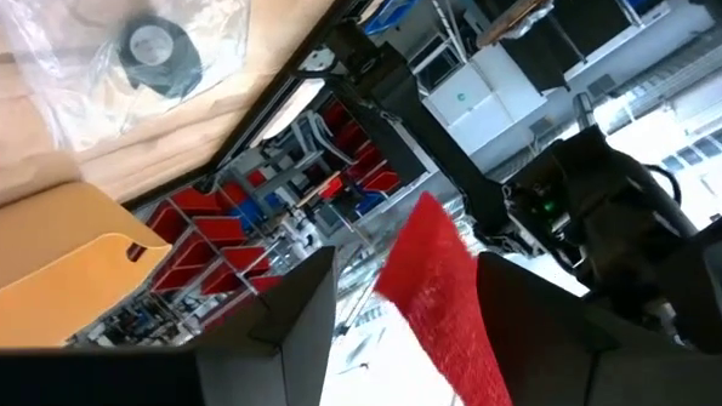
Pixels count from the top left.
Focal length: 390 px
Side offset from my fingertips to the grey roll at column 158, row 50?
20.1 centimetres to the left
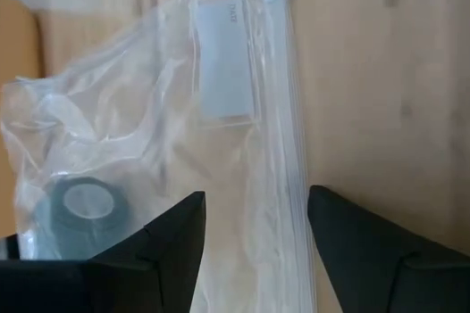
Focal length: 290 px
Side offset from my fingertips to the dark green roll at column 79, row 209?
12.2 centimetres to the left
